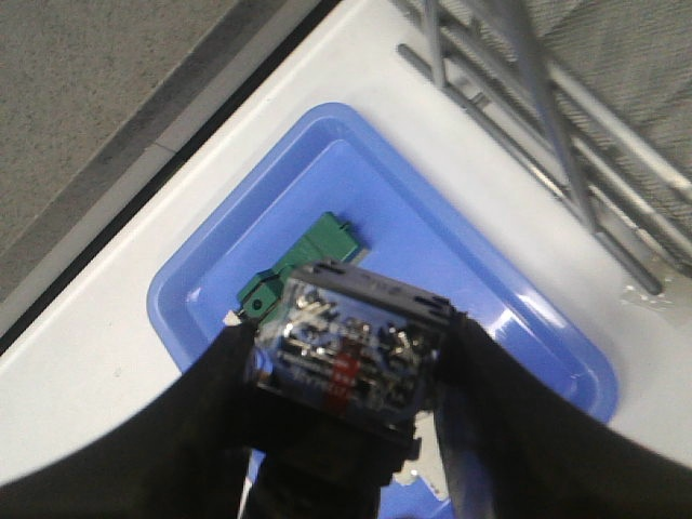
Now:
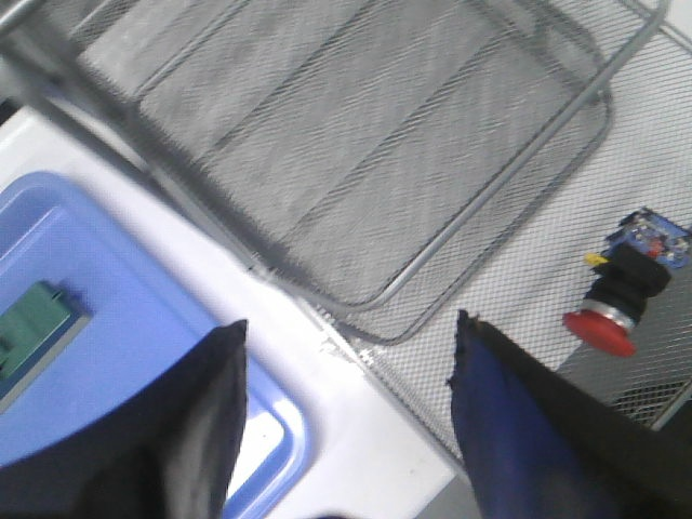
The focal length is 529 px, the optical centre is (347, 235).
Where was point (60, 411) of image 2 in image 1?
hidden
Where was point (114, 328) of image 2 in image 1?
[392, 258]
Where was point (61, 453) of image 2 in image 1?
on the gripper
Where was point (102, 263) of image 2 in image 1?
[378, 195]
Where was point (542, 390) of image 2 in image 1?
on the gripper
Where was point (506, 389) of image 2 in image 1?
on the gripper
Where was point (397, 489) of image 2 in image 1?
out of view
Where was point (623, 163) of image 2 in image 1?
out of view
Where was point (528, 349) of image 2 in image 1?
out of view
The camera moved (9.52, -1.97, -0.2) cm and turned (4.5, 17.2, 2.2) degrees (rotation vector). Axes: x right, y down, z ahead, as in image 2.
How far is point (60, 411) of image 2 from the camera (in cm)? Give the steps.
In image 1: hidden, so can't triangulate
Depth by eye ~ 41.7 cm
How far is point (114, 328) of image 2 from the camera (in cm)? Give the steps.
In image 1: (392, 258)
Lens distortion: small
Corrected for the turn = (392, 258) rotated by (-4.5, -17.2, -2.2) degrees = (233, 302)
Disparity in x = 233 - 114 = 119 px
Pixels from centre = 233 - 347 = -114 px
Depth = (focal length * move right - pixels from centre * move ahead) / disparity = (529 * 9.52 - (-114) * (-0.2)) / 119 = (5036.08 - 22.8) / 119 = 5013.28 / 119 = 42.1 cm
